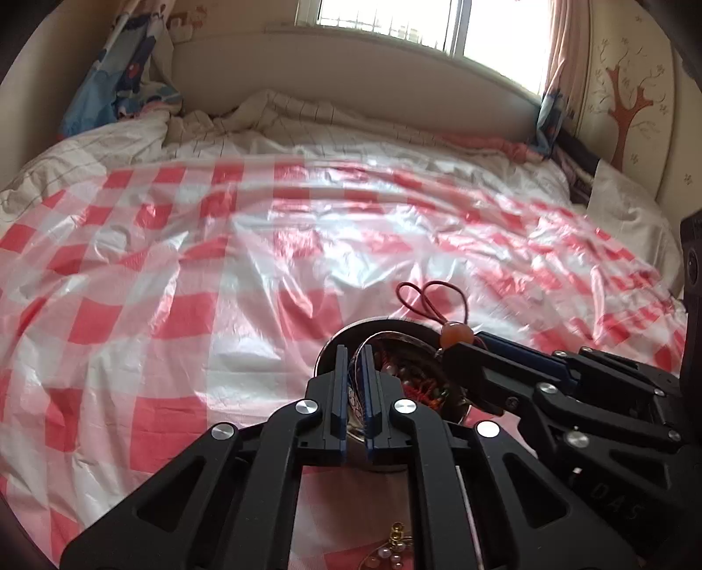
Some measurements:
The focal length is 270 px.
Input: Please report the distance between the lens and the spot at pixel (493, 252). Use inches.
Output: 13.0 inches
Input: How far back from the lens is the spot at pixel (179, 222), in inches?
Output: 12.7 inches
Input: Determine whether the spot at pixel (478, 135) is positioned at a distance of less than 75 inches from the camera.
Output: yes
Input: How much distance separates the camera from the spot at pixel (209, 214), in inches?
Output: 13.2 inches
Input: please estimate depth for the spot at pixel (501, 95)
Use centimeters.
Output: 82.2 centimeters
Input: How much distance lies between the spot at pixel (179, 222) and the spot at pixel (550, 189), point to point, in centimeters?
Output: 107.9 centimeters
